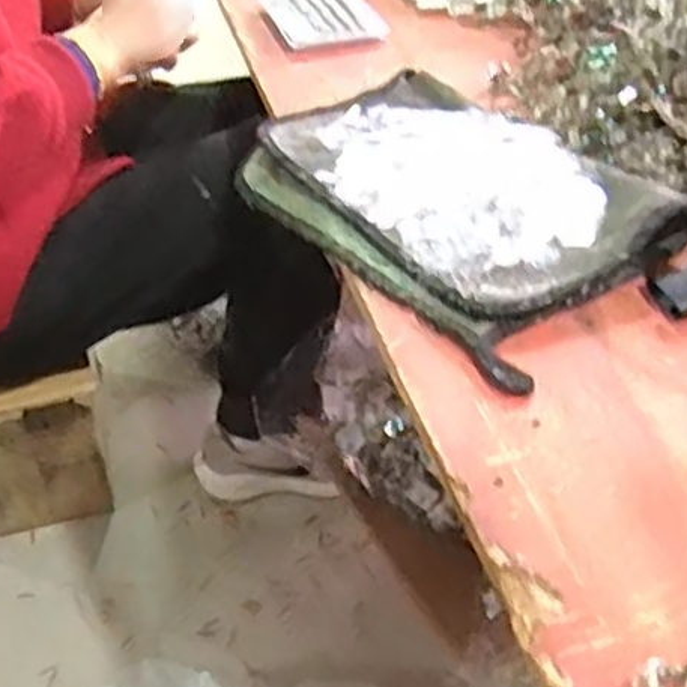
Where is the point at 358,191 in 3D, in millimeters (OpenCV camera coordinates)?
(10, -104, 629)

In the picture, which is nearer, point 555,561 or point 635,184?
point 555,561

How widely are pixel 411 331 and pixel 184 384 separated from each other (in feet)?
2.945

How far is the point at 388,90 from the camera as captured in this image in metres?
0.755

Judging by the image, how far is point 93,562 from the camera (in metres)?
1.067

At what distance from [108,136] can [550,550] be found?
706mm

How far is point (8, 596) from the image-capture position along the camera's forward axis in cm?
104.2

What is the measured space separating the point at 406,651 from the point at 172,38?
2.157 feet

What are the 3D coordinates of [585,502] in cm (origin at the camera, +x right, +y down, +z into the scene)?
(11.0, 7.3, 42.2)

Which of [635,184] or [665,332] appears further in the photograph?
[635,184]

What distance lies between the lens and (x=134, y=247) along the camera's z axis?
2.889 ft

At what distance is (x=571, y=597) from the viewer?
0.381 m

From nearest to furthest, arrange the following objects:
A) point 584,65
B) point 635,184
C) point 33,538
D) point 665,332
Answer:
point 665,332 < point 635,184 < point 584,65 < point 33,538

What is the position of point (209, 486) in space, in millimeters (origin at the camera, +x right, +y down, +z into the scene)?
(-162, 173, 1099)

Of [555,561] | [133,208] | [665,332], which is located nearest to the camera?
[555,561]

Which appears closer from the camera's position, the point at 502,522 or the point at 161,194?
the point at 502,522

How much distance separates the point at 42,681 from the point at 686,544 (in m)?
0.765

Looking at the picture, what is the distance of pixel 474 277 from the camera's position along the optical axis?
1.776 feet

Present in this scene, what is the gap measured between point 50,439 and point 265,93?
1.557 ft

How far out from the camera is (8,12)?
2.780ft

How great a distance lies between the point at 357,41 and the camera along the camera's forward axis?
865 millimetres

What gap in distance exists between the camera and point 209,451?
3.645 ft

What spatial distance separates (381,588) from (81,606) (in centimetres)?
34.0
